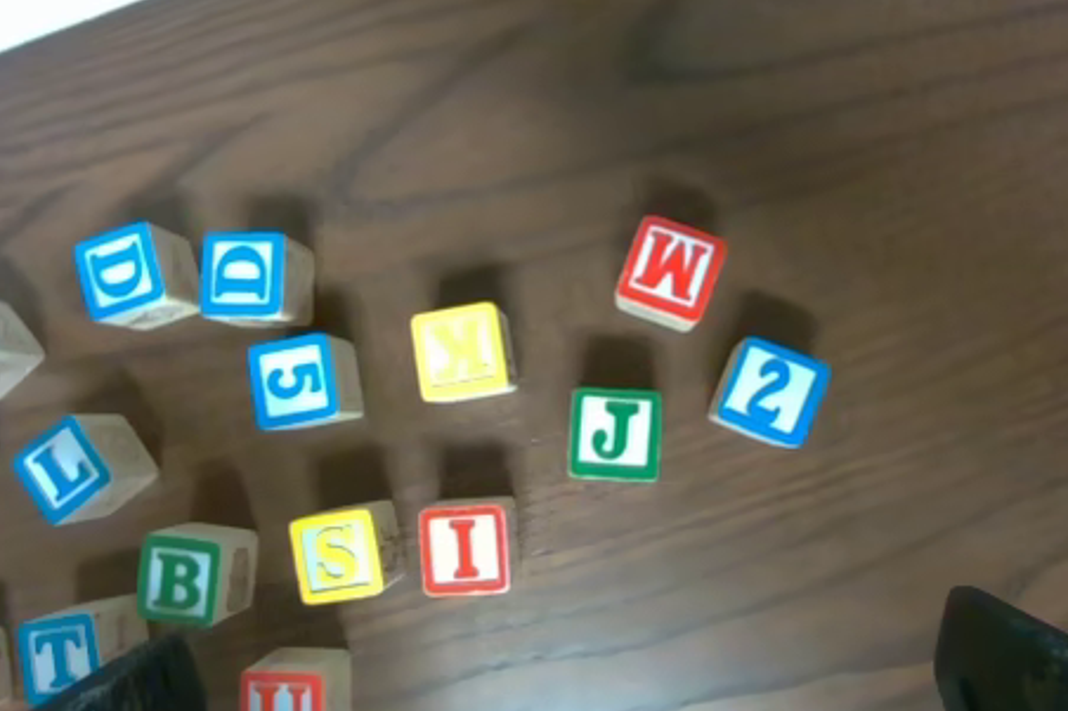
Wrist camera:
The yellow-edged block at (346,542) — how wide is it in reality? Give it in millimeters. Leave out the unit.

35

